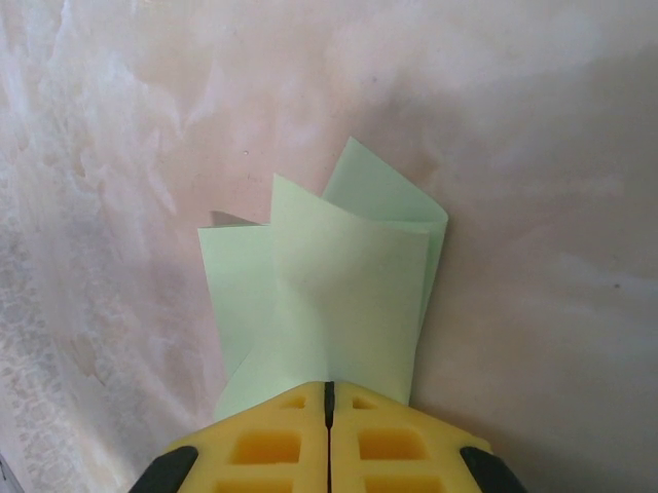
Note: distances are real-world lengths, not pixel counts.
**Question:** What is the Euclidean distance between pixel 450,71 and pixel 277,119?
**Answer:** 4.0 cm.

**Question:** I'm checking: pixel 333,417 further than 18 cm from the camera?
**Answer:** No.

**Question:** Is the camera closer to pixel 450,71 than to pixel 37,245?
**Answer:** Yes.

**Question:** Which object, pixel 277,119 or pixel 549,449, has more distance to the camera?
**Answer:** Pixel 277,119.

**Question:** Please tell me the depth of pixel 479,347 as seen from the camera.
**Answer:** 6.9 cm.

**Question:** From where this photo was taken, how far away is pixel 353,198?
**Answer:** 8.0 cm.

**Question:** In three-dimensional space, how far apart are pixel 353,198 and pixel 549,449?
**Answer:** 5.5 cm.

